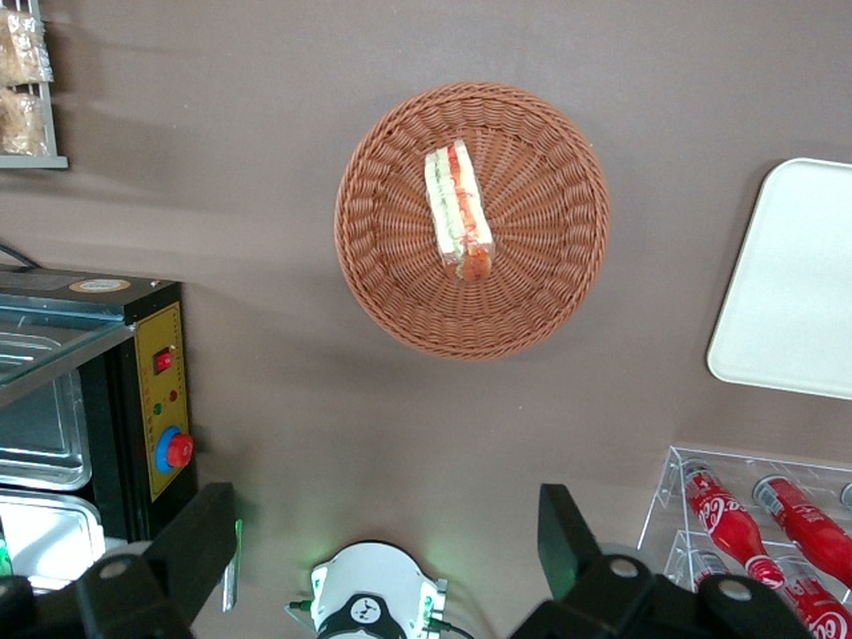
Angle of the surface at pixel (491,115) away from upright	34 degrees
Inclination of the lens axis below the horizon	72 degrees
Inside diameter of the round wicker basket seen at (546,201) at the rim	10.8 inches
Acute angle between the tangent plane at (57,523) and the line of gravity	85 degrees
